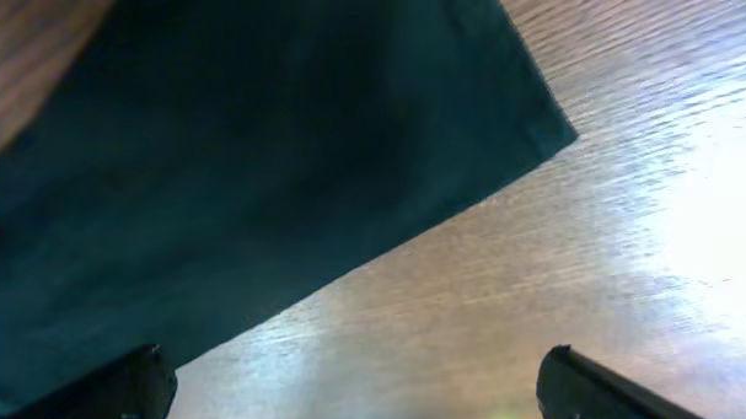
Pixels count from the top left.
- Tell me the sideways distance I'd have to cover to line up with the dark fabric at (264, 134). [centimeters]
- 4.0 cm left
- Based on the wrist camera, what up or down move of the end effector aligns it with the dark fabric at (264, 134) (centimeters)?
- 3.3 cm up
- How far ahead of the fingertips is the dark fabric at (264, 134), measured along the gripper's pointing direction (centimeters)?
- about 10.0 cm
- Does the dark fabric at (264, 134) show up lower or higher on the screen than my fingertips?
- higher
